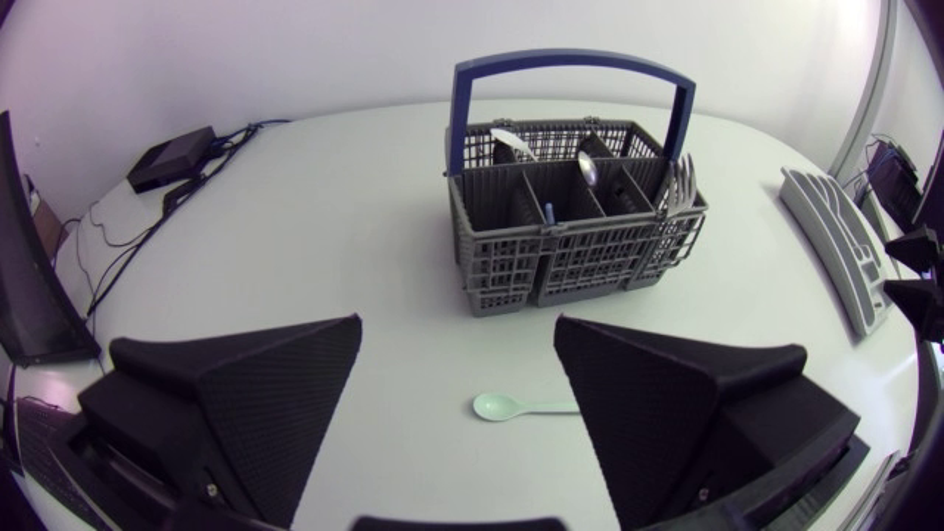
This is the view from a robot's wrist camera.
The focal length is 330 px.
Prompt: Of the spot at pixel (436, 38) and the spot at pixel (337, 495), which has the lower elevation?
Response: spot at pixel (337, 495)

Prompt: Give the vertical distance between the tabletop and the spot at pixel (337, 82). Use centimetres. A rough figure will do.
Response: 6

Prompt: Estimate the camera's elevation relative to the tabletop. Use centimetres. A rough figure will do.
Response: 28

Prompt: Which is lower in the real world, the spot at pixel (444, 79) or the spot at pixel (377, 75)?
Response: spot at pixel (444, 79)

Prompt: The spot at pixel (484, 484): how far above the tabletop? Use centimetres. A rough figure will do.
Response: 0

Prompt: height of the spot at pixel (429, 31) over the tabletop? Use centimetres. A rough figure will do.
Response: 15

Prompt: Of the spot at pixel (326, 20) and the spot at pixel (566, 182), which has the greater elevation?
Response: spot at pixel (326, 20)

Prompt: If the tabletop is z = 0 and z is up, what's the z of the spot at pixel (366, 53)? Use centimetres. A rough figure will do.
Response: 12

